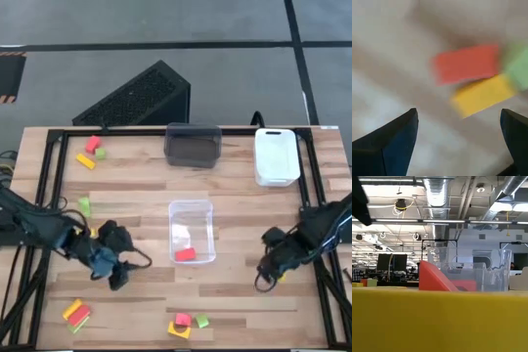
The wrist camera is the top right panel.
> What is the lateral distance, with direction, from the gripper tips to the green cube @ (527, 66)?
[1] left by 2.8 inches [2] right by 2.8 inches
2
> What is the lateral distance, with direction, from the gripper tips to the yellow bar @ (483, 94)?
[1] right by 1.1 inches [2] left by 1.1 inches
1
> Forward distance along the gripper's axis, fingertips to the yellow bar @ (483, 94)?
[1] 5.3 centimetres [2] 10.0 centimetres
1
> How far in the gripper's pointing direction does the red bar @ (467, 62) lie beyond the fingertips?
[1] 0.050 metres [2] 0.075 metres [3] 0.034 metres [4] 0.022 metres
1
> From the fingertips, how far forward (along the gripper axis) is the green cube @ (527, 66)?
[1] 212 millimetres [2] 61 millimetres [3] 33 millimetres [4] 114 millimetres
2
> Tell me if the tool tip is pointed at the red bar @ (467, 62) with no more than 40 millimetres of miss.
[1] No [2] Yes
2
